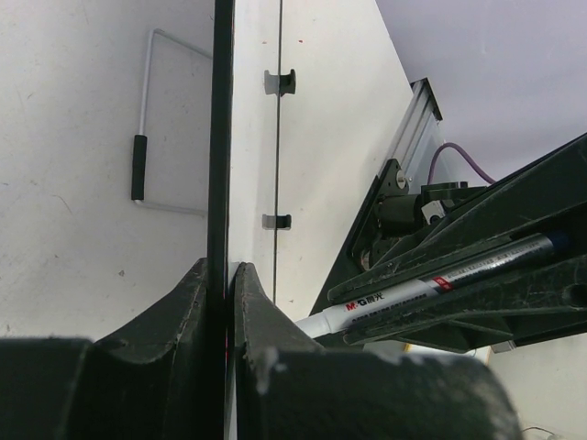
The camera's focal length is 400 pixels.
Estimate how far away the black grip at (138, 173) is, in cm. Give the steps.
Real span: about 5.4 cm
Endpoints: (137, 200), (140, 135)
Span in pixels = sqrt((140 - 137)^2 + (200 - 135)^2) = 65 px
Depth = focal length * real span / span in pixels = 400 * 5.4 / 65 = 33.2 cm
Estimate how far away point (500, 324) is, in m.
0.173
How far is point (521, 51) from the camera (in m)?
0.612
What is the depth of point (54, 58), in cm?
28.2
